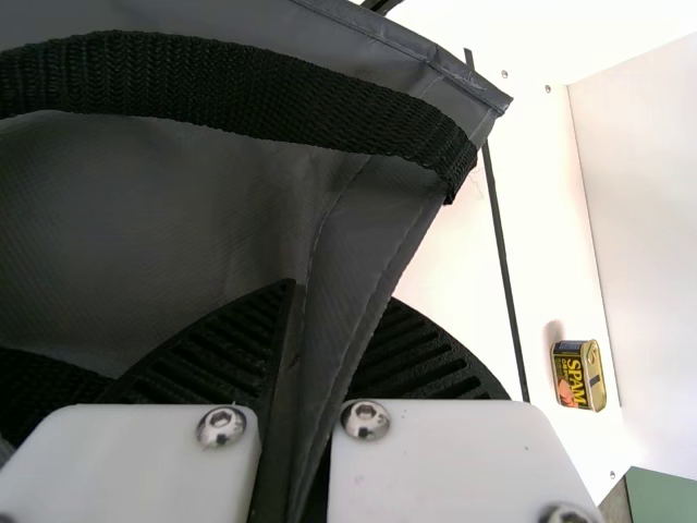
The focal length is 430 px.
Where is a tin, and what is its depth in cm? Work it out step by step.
Position in the image: (579, 377)
Opposite edges: (573, 340), (582, 409)
Size in the image = √((582 - 573)² + (409 - 340)²) = 70 px
Real size ≈ 9.6 cm
Depth = focal length · real size / size in the image = 430 · 9.6 / 70 = 59.0 cm
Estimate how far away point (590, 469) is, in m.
0.653
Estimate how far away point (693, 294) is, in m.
0.643
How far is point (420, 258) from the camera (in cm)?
47.3
